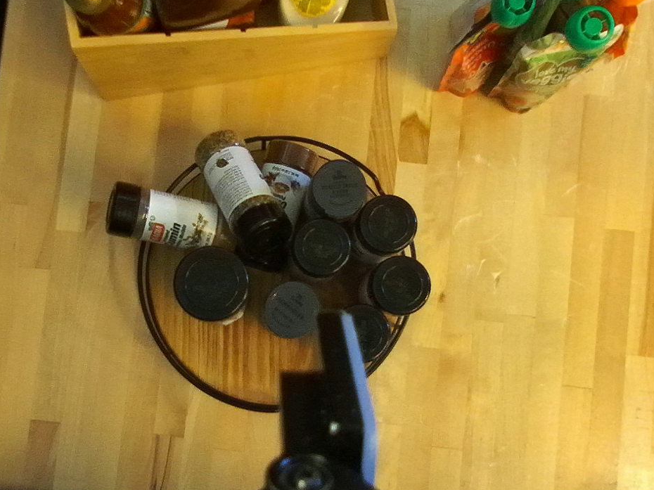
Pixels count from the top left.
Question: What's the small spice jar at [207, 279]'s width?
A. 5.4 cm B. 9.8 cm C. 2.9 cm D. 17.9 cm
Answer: A

